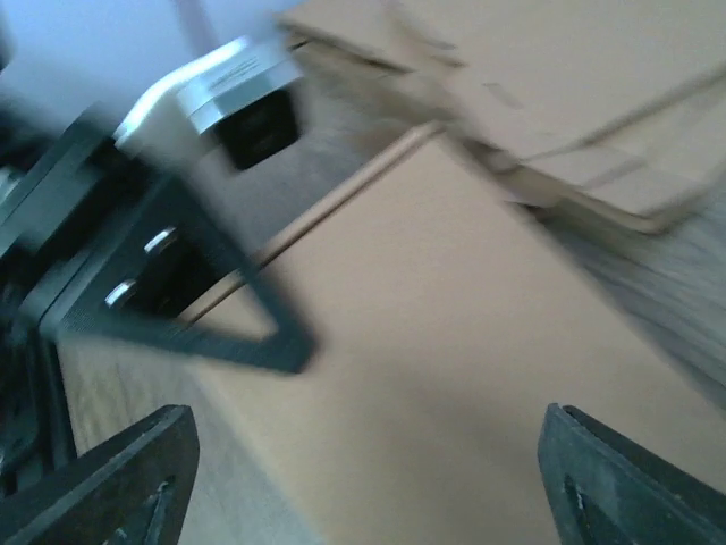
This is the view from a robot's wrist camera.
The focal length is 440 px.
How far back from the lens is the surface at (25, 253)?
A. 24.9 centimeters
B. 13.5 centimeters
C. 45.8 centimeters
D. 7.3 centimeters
B.
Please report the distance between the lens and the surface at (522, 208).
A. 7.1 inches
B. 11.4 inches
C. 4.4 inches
B.
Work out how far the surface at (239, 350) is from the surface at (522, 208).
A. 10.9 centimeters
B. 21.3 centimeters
B.
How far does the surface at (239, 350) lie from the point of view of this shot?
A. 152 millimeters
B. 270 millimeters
A.
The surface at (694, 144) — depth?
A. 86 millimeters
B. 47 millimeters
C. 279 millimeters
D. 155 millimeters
C.
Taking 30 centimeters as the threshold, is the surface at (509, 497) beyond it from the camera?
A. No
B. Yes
A.
